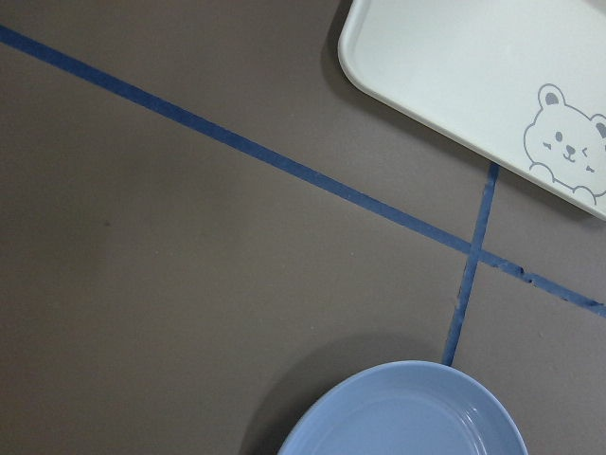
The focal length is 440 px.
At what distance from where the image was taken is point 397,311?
32.0 centimetres

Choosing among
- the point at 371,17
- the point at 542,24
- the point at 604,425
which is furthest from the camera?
the point at 542,24

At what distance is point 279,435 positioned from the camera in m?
0.282

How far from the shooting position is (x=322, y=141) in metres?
0.319

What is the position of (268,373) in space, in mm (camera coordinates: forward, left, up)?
(285, 23, -93)

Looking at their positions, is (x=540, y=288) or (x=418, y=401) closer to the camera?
(x=418, y=401)

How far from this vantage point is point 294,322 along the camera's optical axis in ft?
0.967

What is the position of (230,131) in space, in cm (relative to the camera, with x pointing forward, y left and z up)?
(29.8, 4.9, 6.7)

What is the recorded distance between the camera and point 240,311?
0.934 ft

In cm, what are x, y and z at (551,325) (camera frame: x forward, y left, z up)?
(36.3, -20.5, -7.9)

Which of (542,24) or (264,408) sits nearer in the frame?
(264,408)

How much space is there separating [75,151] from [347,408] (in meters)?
0.235

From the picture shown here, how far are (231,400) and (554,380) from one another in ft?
0.861

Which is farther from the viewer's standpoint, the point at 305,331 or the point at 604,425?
the point at 604,425

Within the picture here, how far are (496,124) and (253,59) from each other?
207mm

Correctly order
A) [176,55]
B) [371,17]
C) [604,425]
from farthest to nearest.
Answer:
1. [604,425]
2. [371,17]
3. [176,55]

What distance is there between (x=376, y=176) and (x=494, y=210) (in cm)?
10.9

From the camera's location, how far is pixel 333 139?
322mm

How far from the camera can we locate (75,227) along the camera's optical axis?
261 millimetres

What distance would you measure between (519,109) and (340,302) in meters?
0.233

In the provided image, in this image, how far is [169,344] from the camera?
0.269m

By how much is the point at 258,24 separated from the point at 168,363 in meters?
0.239

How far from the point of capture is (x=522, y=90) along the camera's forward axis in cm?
38.2
